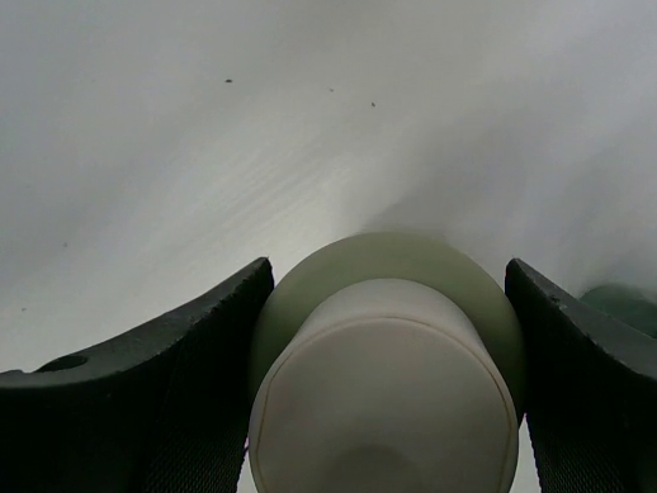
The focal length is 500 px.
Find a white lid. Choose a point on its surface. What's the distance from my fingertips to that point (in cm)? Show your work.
Where the fingertips would meet: at (389, 268), depth ≈ 14.9 cm
White lid: at (383, 402), depth ≈ 8.2 cm
Forward = object depth − fingertip depth = 8.2 − 14.9 = -6.7 cm
Right of the fingertips ≈ 0.1 cm
Down from the fingertips ≈ 1.3 cm
Straight-line distance = √(forward² + right² + down²) = √((-6.7)² + 0.1² + 1.3²) = 6.8 cm
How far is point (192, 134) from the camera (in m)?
0.266
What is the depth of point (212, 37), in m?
0.265
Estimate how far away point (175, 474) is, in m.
0.083
